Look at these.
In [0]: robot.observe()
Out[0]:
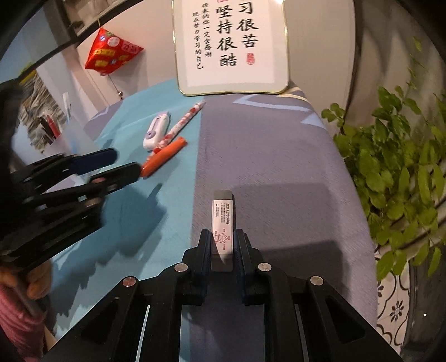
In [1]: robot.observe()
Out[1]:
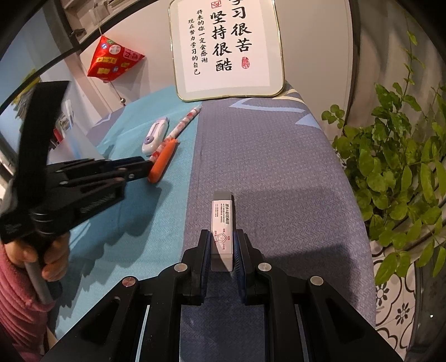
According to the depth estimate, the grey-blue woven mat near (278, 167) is 6.1 inches from the camera.
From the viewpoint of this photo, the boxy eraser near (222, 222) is 5.0 inches away.
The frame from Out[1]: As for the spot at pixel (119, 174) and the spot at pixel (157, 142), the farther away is the spot at pixel (157, 142).
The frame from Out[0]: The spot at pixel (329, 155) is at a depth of 5.8 inches.
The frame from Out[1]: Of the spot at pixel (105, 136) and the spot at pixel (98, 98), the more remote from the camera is the spot at pixel (98, 98).
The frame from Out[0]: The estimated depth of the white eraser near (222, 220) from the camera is 5.1 inches.
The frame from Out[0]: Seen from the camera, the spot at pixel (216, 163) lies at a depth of 6.9 inches.
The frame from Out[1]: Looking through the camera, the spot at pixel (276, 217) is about 5.1 inches away.
